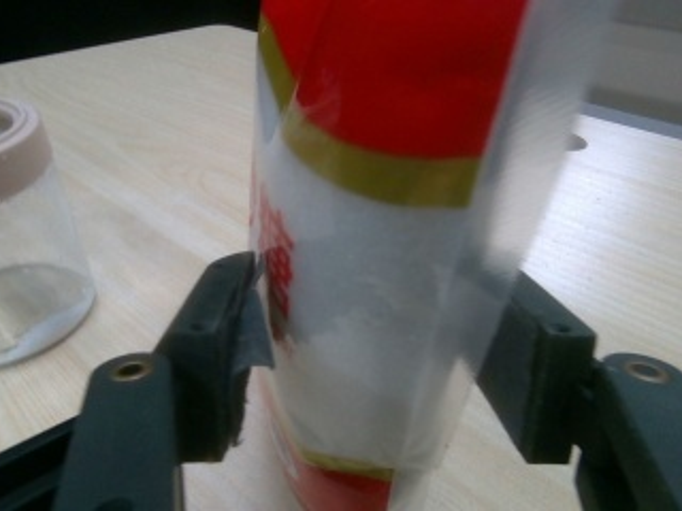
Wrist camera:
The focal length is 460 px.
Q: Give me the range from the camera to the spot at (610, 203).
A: 12.8 in.
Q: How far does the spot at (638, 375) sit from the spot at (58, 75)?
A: 23.3 in.
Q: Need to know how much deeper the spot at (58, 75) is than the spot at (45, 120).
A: 3.6 in.
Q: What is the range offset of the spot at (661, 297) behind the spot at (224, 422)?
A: 7.1 in.
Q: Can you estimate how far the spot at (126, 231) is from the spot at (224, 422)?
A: 9.3 in.
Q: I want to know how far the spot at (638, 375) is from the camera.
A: 2.6 in.
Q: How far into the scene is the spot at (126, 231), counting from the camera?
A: 10.8 in.
